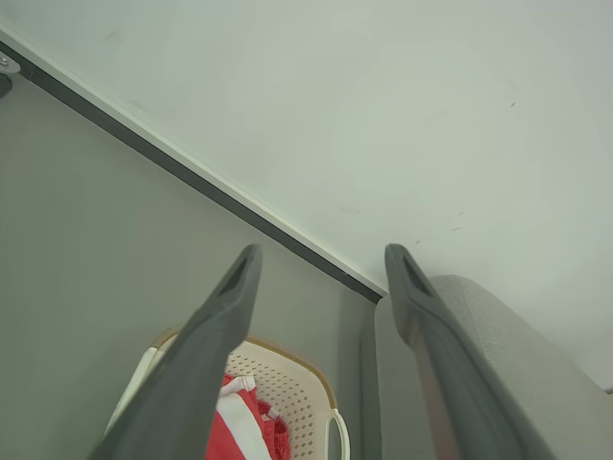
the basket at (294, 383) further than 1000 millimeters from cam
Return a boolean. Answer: False
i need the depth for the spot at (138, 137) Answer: Depth: 658 millimeters.
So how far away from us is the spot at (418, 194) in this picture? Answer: Maybe 692 millimeters.
